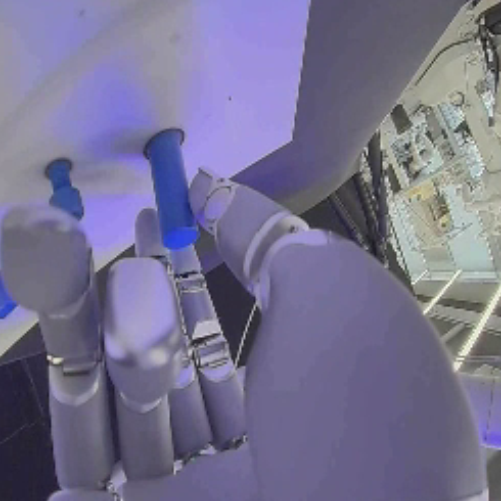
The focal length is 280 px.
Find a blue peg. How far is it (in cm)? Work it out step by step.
Position in the image: (168, 189)
Endpoints: (162, 132), (179, 249)
Size in pixels = √((179 − 162)² + (249 − 132)²) = 118 px
Real size ≈ 4.6 cm
Distance = focal length × real size ÷ size in pixels = 280 × 4.6 ÷ 118 = 10.9 cm
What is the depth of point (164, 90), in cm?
9.9
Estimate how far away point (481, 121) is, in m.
2.094
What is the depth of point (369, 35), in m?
0.140
